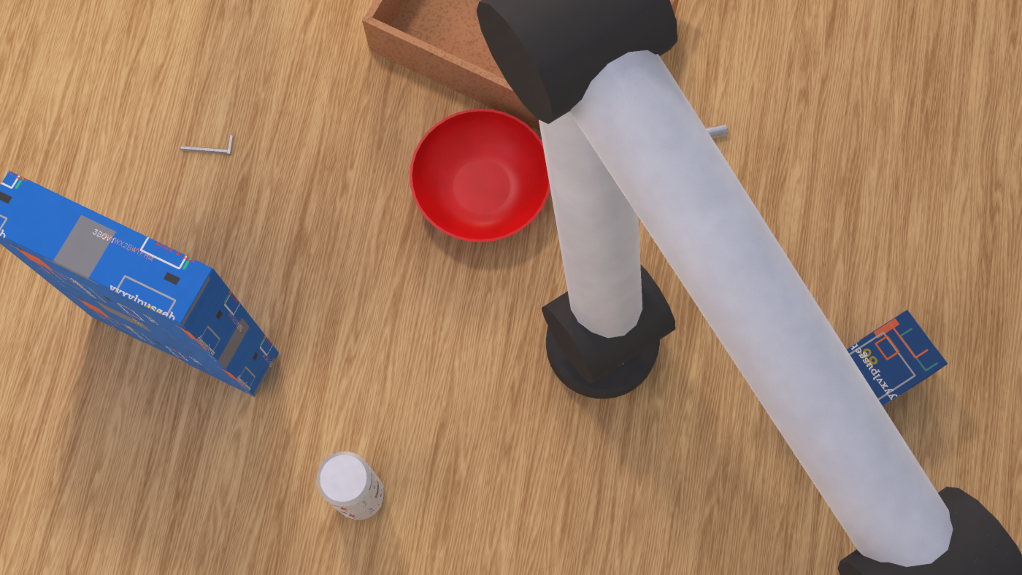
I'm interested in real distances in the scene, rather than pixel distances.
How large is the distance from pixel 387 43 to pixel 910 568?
2.771 feet

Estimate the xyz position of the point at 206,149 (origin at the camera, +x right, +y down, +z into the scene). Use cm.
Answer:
(-34.7, -15.8, 148.5)

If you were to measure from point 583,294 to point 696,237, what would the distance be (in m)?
0.33

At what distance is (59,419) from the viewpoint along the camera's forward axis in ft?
4.61

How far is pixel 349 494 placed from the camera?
124.7 centimetres

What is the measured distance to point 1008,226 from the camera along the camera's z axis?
145.9 centimetres

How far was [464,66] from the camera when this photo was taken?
143.5 centimetres

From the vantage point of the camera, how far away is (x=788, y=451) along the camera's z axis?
1.39m

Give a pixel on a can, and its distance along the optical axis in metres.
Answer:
(350, 485), 1.250 metres

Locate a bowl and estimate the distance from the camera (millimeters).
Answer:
[479, 175], 1475 millimeters

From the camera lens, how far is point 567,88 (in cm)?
84.2

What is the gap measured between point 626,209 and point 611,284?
12.1 cm

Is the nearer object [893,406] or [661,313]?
[661,313]

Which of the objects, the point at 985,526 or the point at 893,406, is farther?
the point at 893,406

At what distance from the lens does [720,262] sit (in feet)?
2.87

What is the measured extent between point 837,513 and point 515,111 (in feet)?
2.26

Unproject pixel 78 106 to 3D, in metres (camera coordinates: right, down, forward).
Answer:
(-0.500, -0.209, 1.506)

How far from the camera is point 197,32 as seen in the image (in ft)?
5.02

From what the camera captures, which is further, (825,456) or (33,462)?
(33,462)
